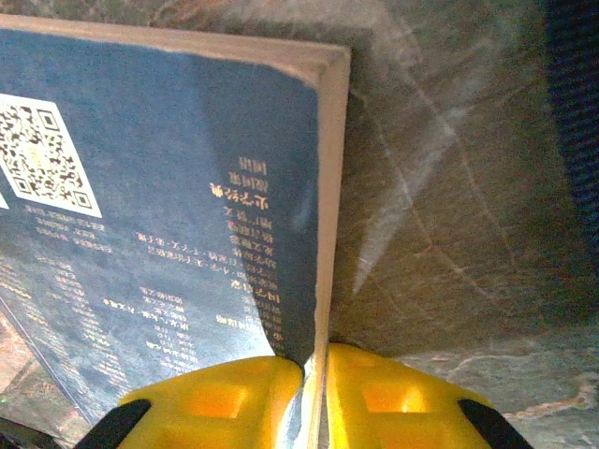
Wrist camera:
1. Which direction, right or left, would a robot push the blue book seen at (169,235) to get it to the dark bag strap seen at (573,112)?
right
2. The blue book seen at (169,235) stays put; to reach it, must the dark bag strap seen at (573,112) move farther from the camera or closer to it?
farther
3. On the screen, to get to the blue book seen at (169,235), which vertical direction does the dark bag strap seen at (573,112) need to take?
down
